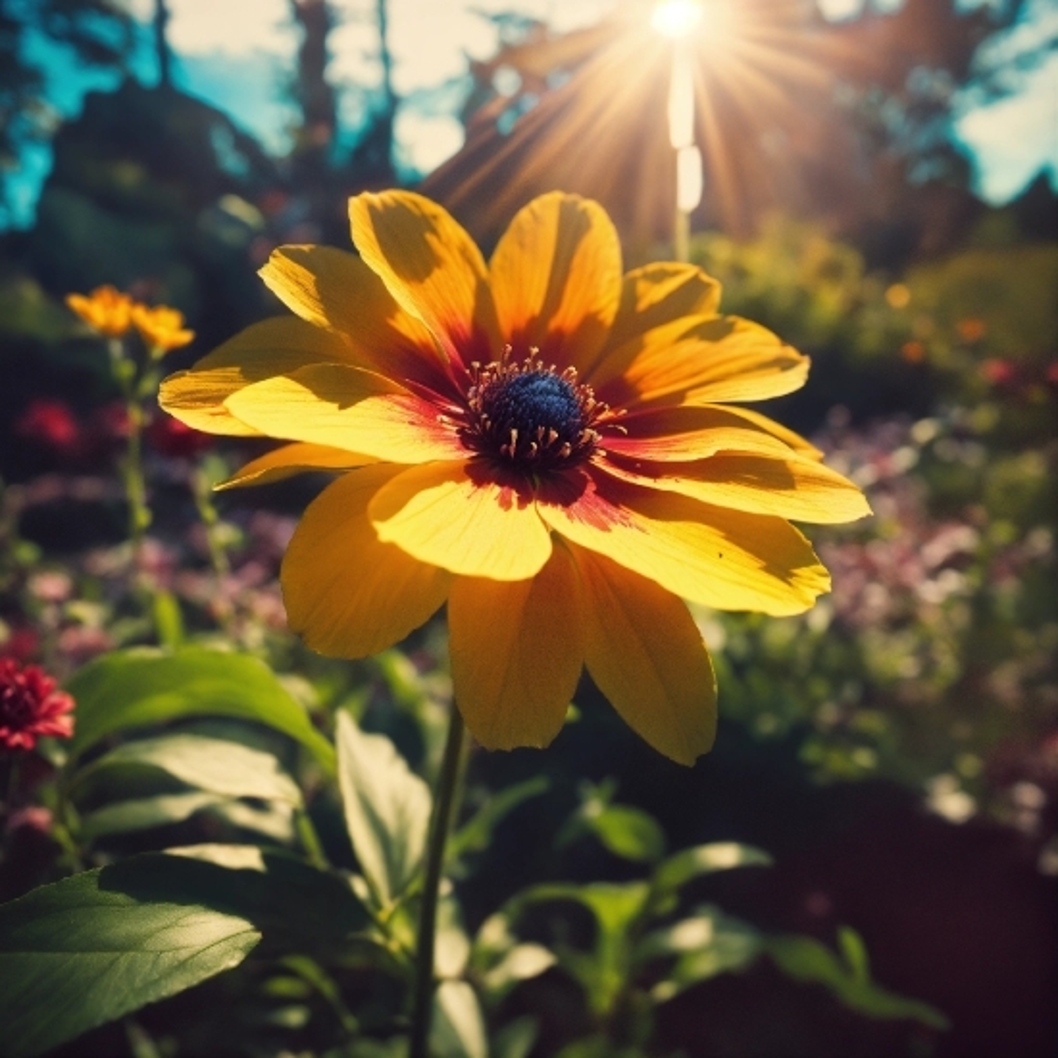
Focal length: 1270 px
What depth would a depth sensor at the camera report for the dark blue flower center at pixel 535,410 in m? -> around 0.181 meters
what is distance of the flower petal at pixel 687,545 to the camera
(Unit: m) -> around 0.159 meters
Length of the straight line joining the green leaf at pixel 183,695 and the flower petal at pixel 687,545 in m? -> around 0.076 meters
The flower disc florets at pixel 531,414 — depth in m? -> around 0.180 meters
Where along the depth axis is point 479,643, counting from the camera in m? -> around 0.150 meters
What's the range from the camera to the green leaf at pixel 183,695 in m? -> around 0.181 meters
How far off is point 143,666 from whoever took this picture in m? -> around 0.186 meters
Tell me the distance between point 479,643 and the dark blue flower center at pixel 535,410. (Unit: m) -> around 0.044 meters
